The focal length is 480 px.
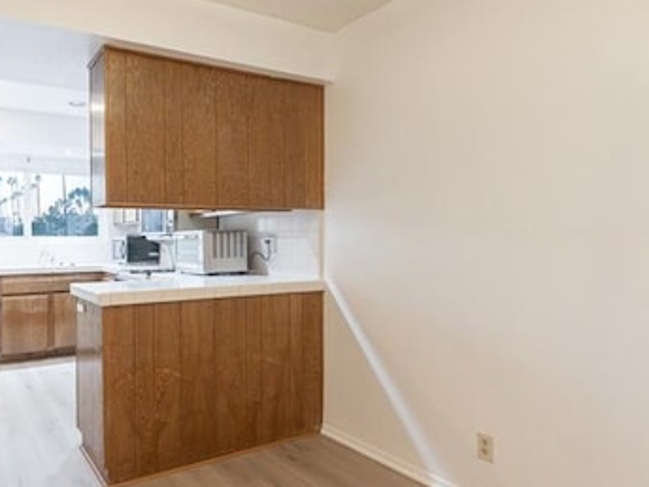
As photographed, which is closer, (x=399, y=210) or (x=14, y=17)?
(x=14, y=17)

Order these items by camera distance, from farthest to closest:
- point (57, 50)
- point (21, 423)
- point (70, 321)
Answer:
point (70, 321) > point (21, 423) > point (57, 50)

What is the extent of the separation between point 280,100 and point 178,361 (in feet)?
5.74

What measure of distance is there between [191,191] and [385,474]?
74.0 inches

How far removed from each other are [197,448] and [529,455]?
1.59 metres

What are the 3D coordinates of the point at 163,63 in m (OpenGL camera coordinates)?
(-0.92, 1.01, -2.57)

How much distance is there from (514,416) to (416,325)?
0.60m

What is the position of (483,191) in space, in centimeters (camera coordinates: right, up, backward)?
(68, 24, -243)

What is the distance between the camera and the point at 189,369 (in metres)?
2.57

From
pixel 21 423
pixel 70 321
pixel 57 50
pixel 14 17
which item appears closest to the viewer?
pixel 14 17

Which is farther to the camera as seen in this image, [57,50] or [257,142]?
[257,142]

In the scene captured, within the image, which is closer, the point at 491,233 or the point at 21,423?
the point at 491,233

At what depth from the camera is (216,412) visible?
2.68 meters

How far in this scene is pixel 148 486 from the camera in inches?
90.4

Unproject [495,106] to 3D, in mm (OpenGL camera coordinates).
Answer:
(719, 613, -2395)

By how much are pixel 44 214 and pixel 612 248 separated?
529cm

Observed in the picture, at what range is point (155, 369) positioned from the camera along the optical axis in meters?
2.43

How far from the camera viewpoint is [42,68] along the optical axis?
2529 mm

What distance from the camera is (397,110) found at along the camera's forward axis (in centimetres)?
281

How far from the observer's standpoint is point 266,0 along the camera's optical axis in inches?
106

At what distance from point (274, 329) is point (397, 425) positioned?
2.81 feet

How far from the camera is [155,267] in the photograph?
474cm

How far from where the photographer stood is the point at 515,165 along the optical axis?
2332 mm
